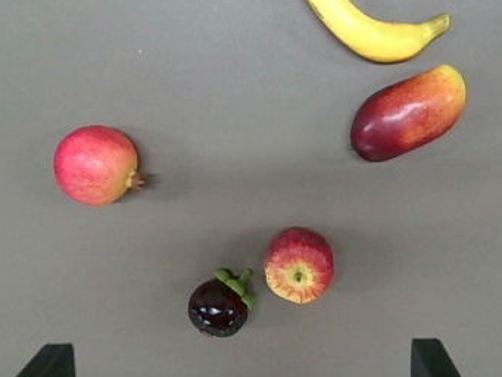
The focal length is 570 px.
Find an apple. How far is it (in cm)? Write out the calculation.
Position in the image: (299, 258)
Edge pixels: (299, 227), (299, 302)
Apparent size = 302 - 227 = 75 px
Actual size ~ 7.2 cm
Depth = focal length * actual size / apparent size = 570 * 7.2 / 75 = 54.7 cm
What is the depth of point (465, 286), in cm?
60.4
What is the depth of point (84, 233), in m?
0.608
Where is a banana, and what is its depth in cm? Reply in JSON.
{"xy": [387, 43], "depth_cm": 52.7}
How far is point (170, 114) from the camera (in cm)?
58.2
